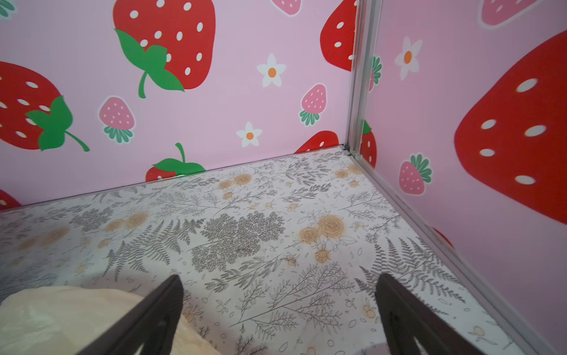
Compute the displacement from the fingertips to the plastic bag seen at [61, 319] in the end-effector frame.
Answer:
216 mm left, 123 mm down, 55 mm forward.
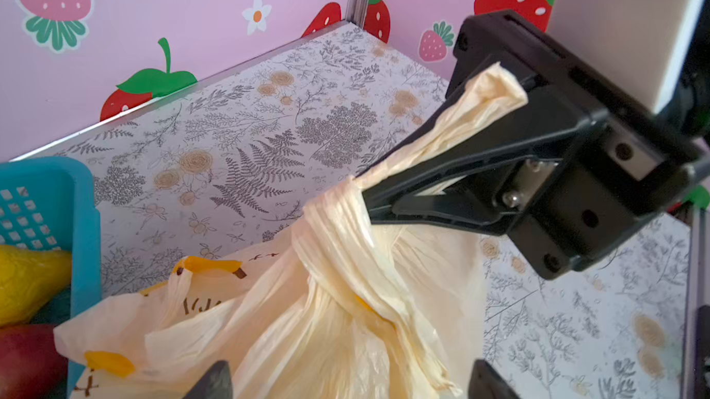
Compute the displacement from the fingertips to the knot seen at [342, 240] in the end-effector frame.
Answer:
2 mm left, 19 mm up, 33 mm forward.
